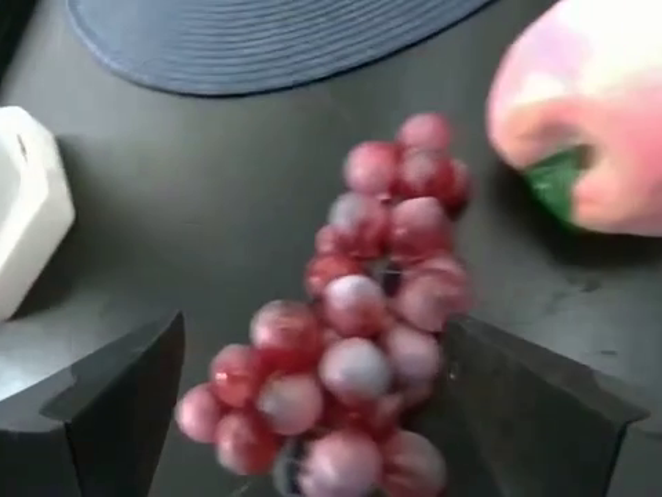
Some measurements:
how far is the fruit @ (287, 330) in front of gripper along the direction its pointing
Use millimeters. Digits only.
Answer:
12
